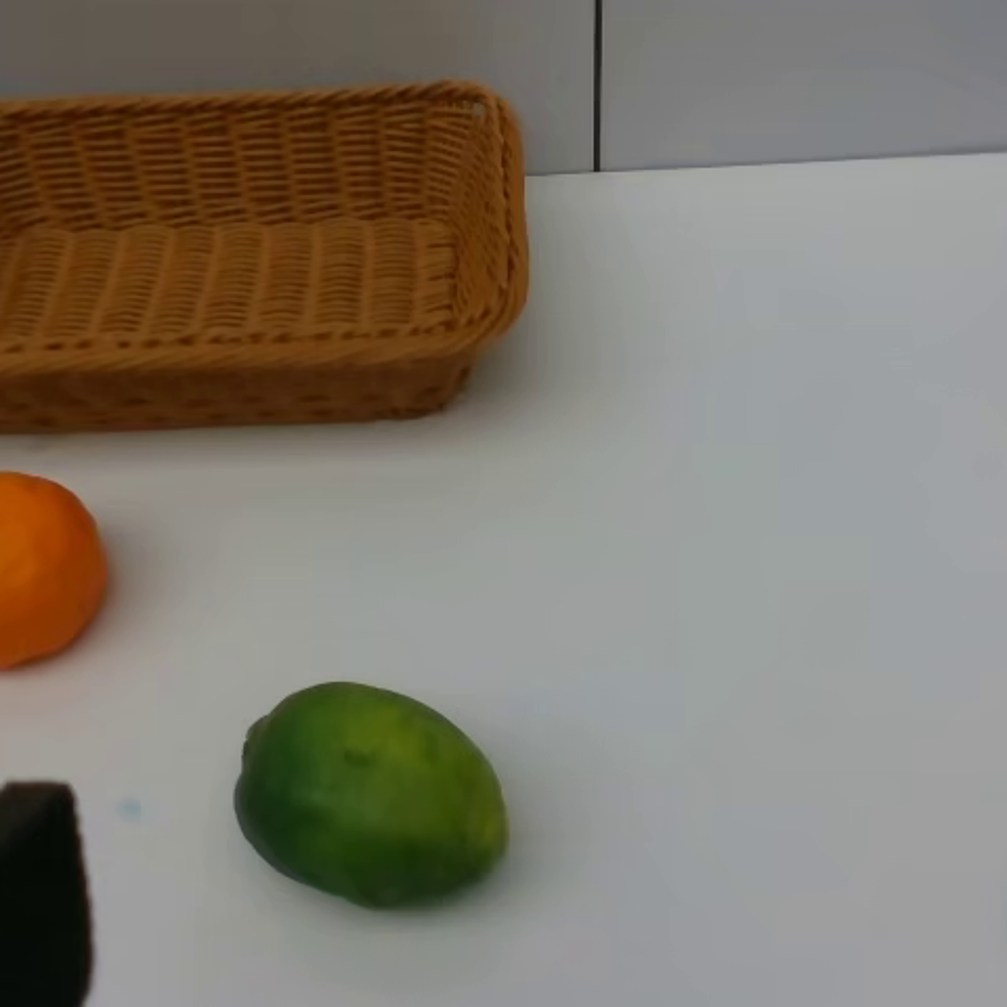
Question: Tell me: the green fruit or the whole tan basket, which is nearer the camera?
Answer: the green fruit

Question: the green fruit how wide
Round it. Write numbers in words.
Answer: three inches

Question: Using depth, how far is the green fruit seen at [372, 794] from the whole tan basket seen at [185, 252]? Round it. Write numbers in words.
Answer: fourteen inches

